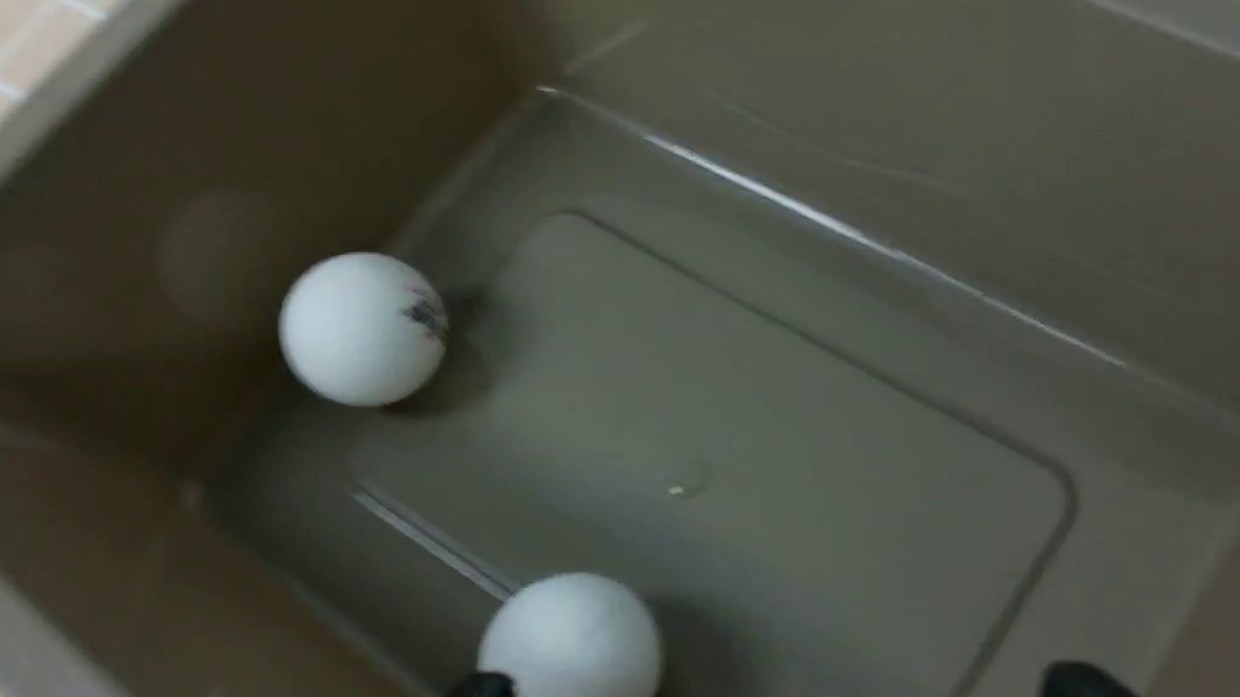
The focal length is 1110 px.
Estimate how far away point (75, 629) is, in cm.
20.1
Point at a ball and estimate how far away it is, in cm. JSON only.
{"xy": [362, 322], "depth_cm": 27.7}
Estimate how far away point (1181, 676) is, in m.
0.233
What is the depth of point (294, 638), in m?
0.264
